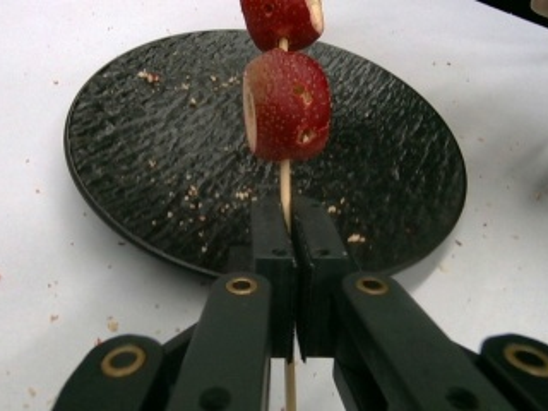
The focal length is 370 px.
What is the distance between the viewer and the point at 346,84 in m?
0.255

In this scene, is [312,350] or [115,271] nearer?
[312,350]

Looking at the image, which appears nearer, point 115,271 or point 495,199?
point 115,271

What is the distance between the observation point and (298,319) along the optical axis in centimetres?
8.2

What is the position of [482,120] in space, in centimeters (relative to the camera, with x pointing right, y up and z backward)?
(15.0, 6.1, -27.9)

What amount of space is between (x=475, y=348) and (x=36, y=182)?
0.212 metres

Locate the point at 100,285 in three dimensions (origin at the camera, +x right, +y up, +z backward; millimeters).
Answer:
(-71, -33, -147)

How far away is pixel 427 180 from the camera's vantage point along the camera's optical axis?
19.7cm

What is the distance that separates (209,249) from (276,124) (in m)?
0.076

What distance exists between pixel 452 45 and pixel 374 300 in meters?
0.373

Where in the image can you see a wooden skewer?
(283, 184)

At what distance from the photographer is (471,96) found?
30.2 centimetres

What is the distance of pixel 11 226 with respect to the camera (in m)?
0.157

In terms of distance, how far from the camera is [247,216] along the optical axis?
169 mm

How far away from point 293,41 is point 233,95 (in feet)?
0.466

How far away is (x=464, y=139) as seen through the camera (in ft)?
0.854

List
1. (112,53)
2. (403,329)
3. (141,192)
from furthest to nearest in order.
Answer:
(112,53)
(141,192)
(403,329)

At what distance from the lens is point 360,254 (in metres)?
0.156
